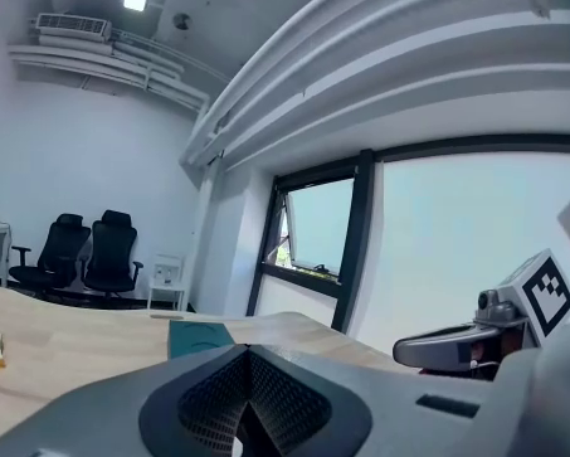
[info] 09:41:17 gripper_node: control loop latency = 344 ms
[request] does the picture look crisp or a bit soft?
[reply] a bit soft
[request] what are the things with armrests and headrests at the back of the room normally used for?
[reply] they're used for sitting on, usually at a desk.
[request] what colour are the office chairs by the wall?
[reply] the office chairs are black.
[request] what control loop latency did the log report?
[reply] 344 ms
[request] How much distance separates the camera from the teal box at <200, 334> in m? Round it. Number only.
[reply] 0.4
